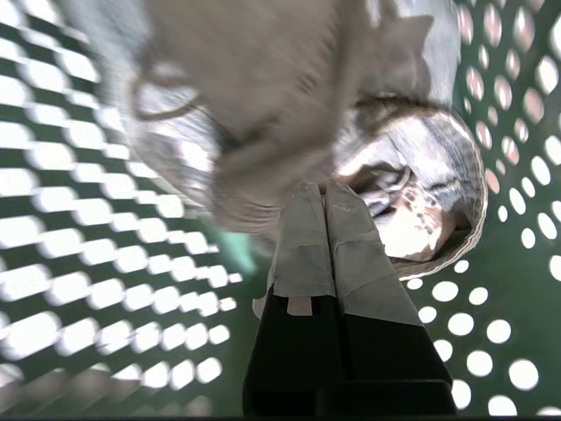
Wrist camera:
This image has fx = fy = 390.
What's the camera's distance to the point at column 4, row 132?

Approx. 196 mm.

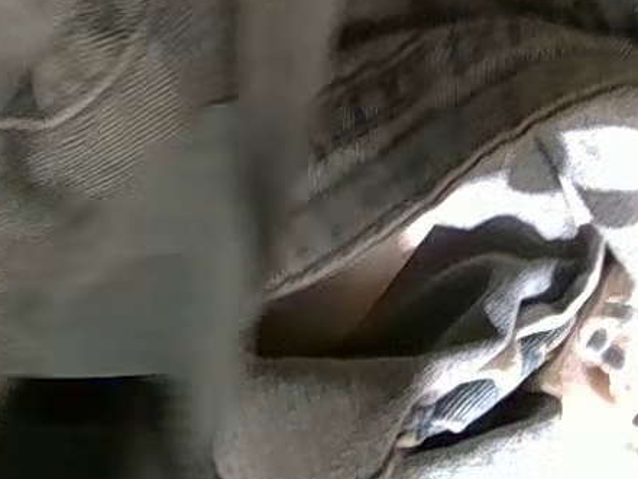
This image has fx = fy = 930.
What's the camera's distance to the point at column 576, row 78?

Approx. 133 mm.

